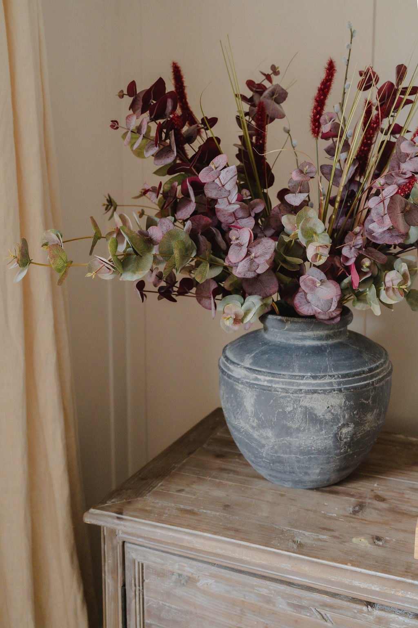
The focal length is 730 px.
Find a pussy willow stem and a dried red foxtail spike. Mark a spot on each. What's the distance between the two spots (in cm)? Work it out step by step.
Pussy willow stem: pixel (346, 78), depth: about 115.7 cm
Dried red foxtail spike: pixel (322, 98), depth: about 110.9 cm
Difference in the image plane: about 6.4 cm
Depth difference = 115.7 - 110.9 = 4.8 cm
Total distance = sqrt(difference in the image plane^2 + depth difference^2) = sqrt(6.4^2 + 4.8^2) = 8.0 cm
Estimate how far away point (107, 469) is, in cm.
174.8
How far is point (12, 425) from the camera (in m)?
1.250
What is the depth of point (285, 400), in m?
1.144
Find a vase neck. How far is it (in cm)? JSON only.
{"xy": [305, 328], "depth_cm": 119.3}
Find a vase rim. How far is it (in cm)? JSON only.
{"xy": [305, 322], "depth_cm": 119.2}
